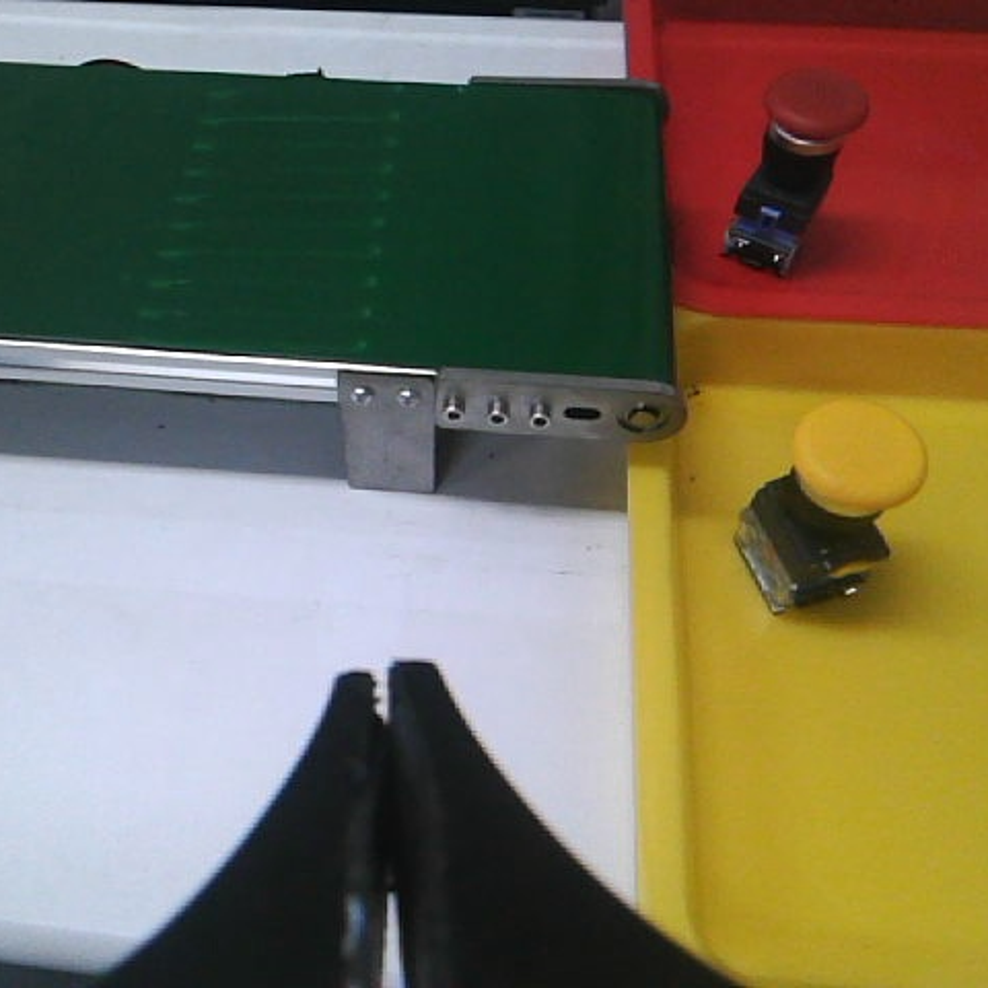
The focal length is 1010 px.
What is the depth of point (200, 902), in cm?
7.1
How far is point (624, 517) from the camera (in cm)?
37.8
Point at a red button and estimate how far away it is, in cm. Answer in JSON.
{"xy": [816, 103], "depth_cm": 38.4}
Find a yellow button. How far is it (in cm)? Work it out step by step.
Position in the image: (861, 457)
Edge pixels: (859, 400), (859, 515)
Span in the image = 515 − 400 = 115 px
True span ≈ 3.6 cm
Distance from the camera = focal length × true span ÷ span in the image = 1010 × 3.6 ÷ 115 = 31.6 cm
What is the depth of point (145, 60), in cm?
54.8
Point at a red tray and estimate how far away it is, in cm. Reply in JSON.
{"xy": [925, 235], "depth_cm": 44.9}
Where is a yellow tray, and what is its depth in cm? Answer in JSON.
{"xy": [842, 750], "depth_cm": 32.4}
